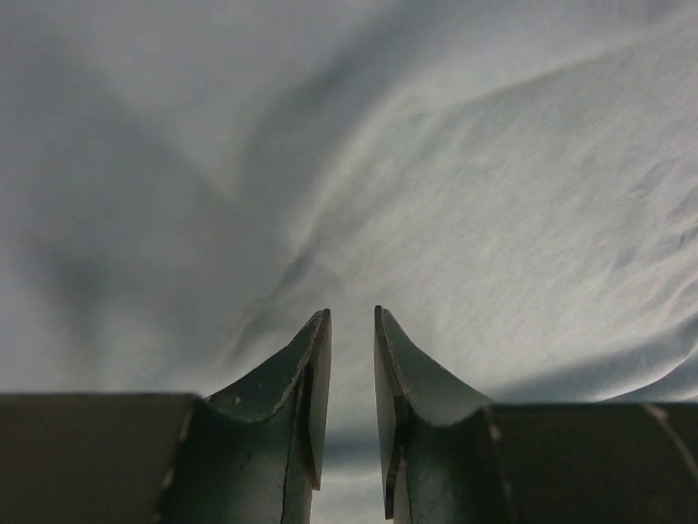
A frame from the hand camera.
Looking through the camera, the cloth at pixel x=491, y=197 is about 17 centimeters away.
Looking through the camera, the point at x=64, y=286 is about 13 centimeters away.
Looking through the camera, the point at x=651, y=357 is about 25 centimeters away.
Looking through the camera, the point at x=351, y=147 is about 14 centimeters away.
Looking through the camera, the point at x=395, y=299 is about 18 centimeters away.
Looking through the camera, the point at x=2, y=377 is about 14 centimeters away.
